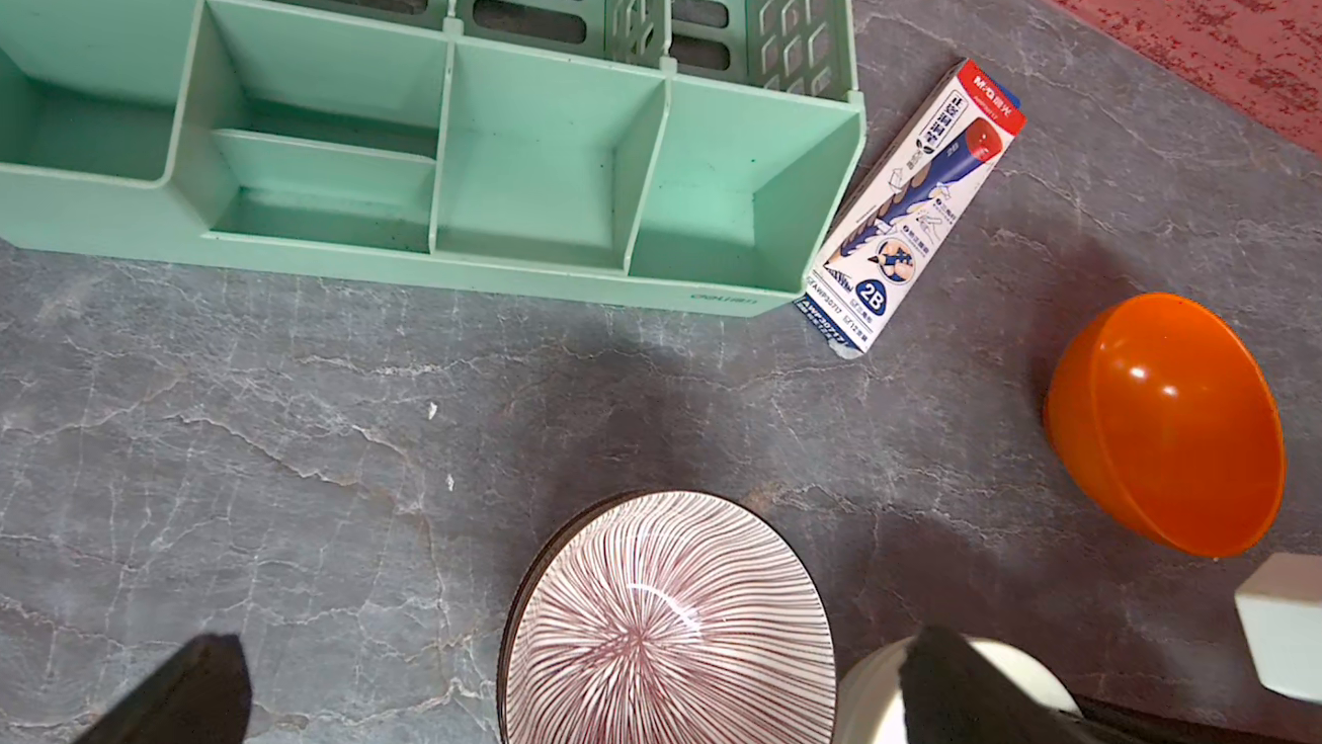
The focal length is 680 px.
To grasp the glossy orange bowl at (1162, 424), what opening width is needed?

Approx. 11.9cm

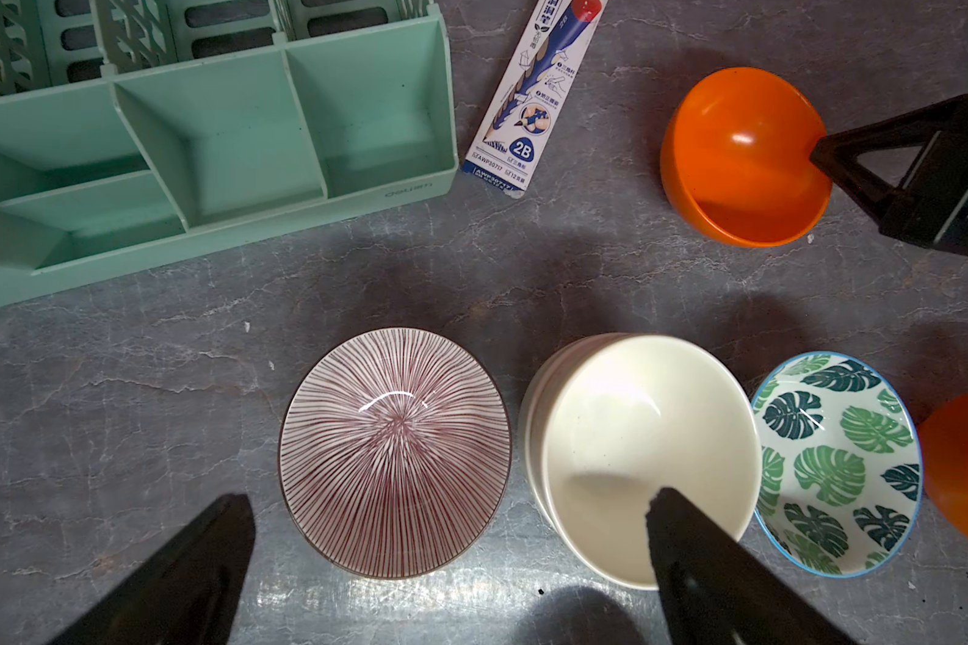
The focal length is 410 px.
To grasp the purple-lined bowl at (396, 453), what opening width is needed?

Approx. 11.4cm

